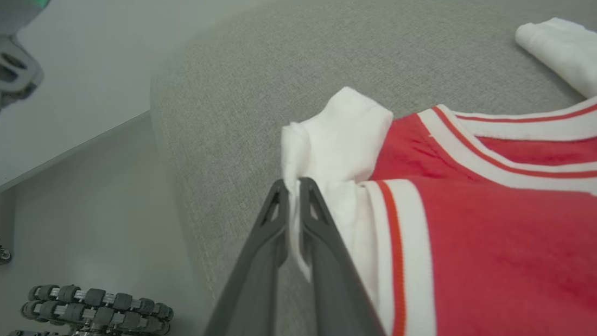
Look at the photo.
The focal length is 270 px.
range to pixel (476,74) ... 21.2 cm.
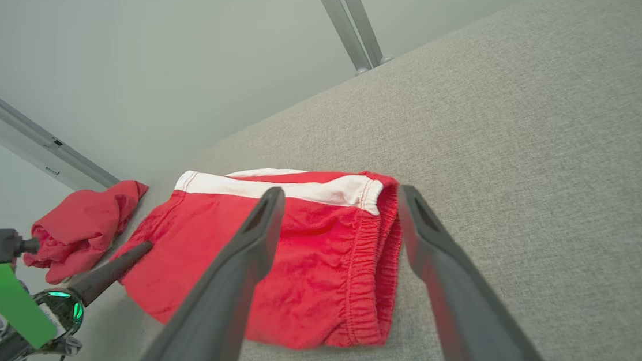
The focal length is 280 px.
range to the waistband seen at (365,265) ... 18.3 cm.
